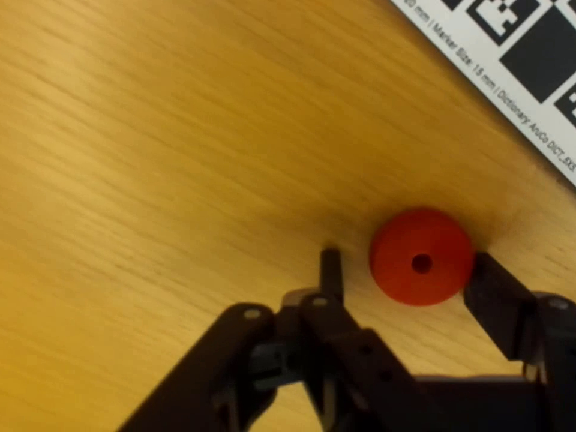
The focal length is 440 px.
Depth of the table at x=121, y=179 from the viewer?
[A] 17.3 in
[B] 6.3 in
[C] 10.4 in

[B]

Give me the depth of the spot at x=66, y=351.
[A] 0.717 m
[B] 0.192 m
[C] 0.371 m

[B]

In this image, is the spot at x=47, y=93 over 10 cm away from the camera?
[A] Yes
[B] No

[A]

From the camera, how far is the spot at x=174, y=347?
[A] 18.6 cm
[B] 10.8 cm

[A]

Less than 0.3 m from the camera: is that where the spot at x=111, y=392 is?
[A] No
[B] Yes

[B]

